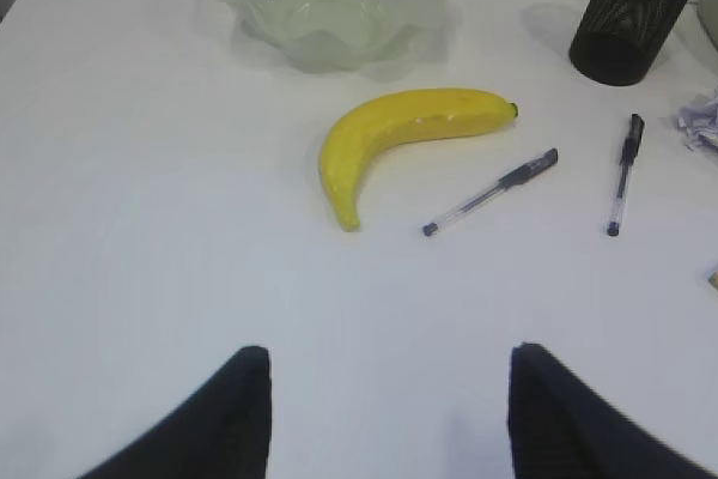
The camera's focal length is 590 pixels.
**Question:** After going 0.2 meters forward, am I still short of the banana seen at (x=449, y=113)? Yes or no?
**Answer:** yes

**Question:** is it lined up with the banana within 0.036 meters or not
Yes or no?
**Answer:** no

